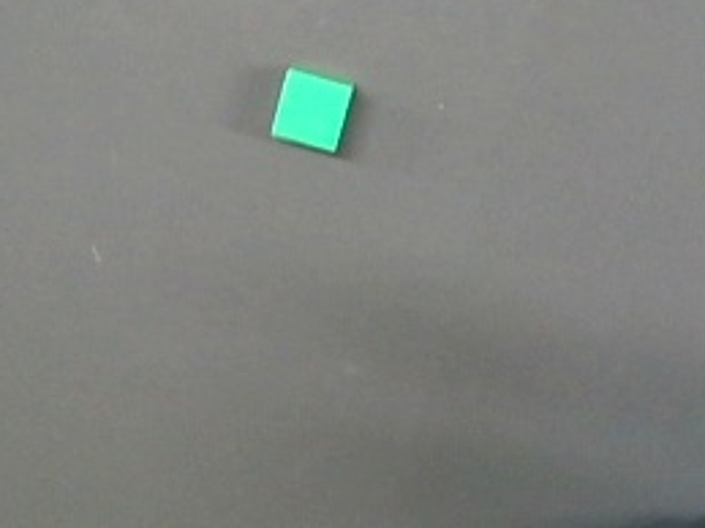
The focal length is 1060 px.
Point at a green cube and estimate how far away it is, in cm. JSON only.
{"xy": [314, 102], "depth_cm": 57.4}
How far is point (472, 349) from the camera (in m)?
0.615
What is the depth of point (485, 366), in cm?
61.8
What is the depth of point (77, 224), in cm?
59.7
